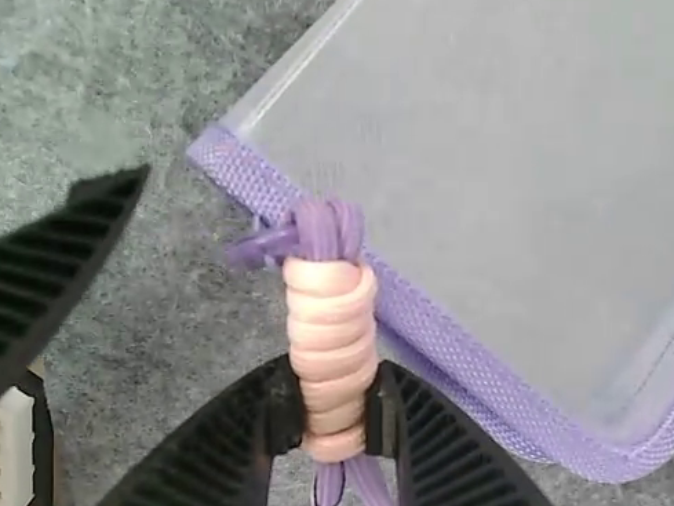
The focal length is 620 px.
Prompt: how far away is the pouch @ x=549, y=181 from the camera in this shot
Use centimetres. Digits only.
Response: 21.6

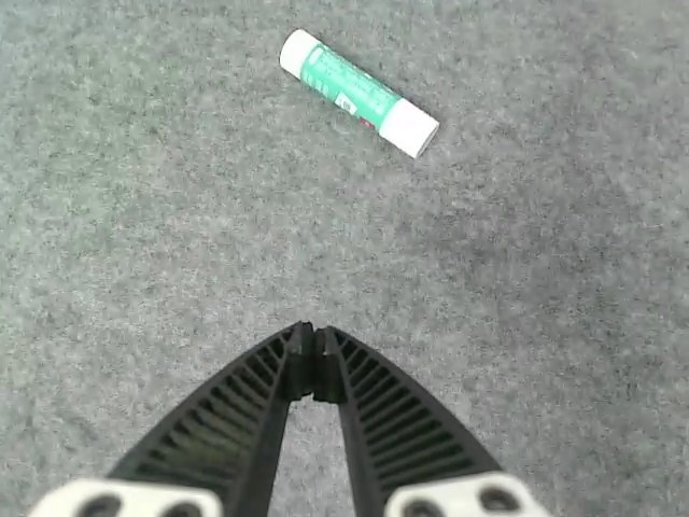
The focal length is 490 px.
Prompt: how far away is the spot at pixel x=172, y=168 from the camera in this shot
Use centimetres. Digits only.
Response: 25.1

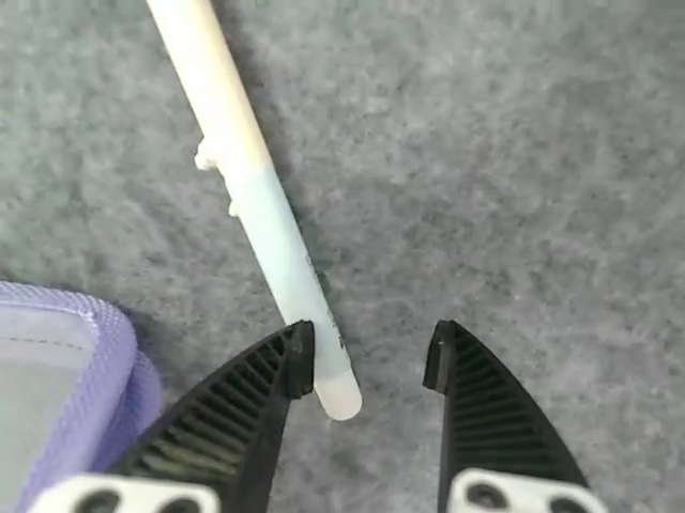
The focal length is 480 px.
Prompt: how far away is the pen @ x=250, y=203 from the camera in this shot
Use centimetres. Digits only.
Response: 12.2

